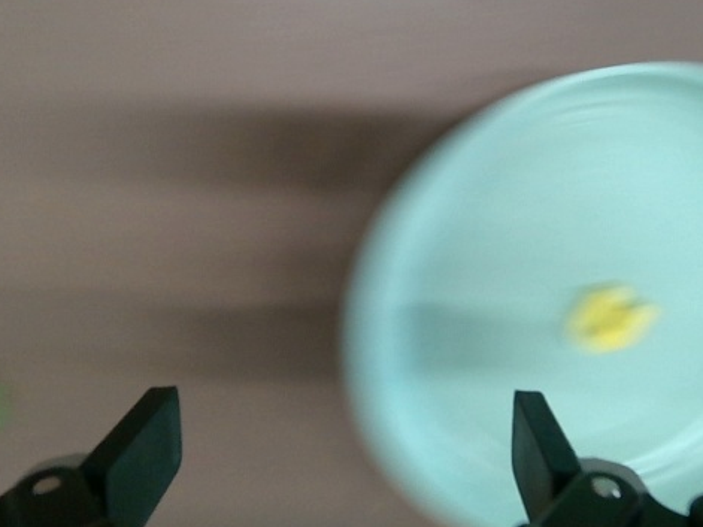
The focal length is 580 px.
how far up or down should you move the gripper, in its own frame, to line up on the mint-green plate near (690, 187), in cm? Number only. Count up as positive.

5.6

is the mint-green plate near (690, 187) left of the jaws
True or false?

false

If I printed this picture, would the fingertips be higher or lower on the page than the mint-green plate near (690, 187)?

lower

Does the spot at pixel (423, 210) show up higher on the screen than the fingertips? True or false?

true

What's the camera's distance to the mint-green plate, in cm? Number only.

22.7

